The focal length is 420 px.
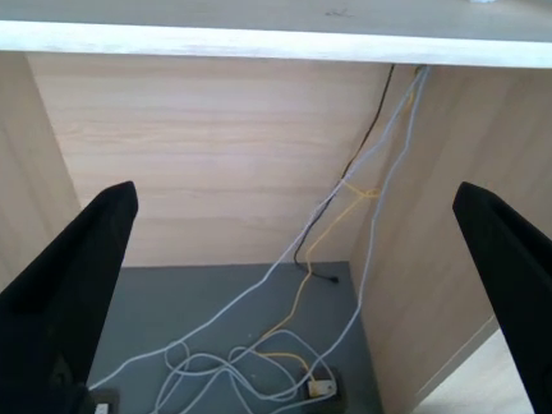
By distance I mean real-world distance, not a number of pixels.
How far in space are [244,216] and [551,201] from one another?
700 mm

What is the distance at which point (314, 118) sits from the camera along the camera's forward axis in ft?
2.936

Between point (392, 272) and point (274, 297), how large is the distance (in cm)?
35.1

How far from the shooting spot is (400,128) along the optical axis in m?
0.893

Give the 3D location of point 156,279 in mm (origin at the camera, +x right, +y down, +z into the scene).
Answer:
(-329, 202, 1181)

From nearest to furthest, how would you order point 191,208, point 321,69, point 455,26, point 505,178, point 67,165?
1. point 455,26
2. point 505,178
3. point 321,69
4. point 67,165
5. point 191,208

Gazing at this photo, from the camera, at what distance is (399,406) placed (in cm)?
94.6

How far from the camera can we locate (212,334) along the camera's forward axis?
1.097 meters

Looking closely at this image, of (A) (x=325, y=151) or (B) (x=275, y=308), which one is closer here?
(A) (x=325, y=151)

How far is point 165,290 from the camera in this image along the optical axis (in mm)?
1161

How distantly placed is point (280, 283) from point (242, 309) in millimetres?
133

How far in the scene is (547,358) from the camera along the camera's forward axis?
0.092 meters

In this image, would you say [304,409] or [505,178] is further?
[304,409]

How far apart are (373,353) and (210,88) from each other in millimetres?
750

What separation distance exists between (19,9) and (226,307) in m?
0.990

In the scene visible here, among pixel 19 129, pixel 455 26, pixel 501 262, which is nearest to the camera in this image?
pixel 501 262

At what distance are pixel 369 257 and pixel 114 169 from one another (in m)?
0.651

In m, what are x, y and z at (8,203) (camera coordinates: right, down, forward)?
(-0.415, -0.004, 0.660)

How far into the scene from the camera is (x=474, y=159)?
68.1 cm

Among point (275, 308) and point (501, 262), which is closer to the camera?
point (501, 262)

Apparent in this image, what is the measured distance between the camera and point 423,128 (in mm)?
830

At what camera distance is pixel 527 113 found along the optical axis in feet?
1.889

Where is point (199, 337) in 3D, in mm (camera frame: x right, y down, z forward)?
(-192, 336, 1087)
